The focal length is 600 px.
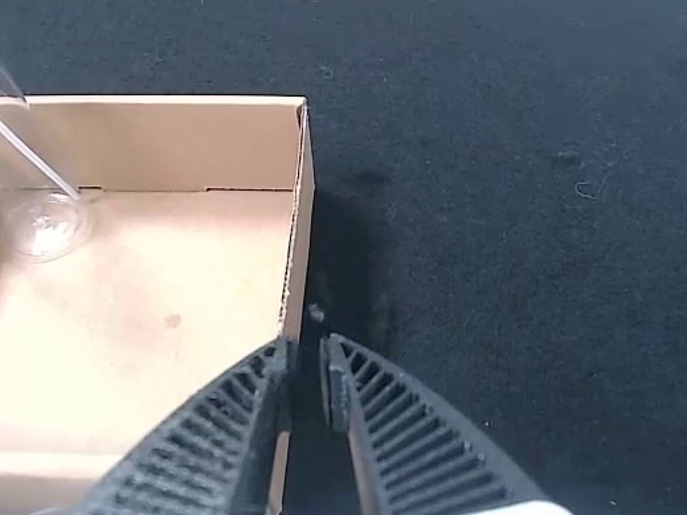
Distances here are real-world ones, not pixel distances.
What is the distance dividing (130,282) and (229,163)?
0.215 feet

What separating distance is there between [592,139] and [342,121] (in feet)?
0.374

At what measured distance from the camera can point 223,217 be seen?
10.84 inches

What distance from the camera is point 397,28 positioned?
1.050 ft

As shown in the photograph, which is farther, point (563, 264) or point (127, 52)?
point (127, 52)

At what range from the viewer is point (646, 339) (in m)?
0.216

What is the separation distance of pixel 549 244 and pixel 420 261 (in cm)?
5.2

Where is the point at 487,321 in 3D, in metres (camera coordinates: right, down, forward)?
(0.054, 0.024, 0.225)

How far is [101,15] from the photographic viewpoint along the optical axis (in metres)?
0.345

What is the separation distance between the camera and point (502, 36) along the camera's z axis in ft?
1.020

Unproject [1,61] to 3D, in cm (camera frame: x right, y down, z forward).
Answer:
(-18.7, -10.7, 33.0)

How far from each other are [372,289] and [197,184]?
0.101 m

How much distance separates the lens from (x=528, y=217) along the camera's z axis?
9.78 inches

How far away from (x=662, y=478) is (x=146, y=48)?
1.010 ft

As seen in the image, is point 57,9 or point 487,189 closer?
point 487,189

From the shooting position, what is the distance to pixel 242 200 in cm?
28.0

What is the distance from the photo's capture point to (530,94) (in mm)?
287

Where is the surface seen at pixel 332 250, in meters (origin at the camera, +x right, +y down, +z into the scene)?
(-0.004, -0.003, 0.247)

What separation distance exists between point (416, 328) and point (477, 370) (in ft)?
0.087

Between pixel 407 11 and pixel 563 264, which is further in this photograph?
pixel 407 11

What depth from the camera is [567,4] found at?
32.0cm
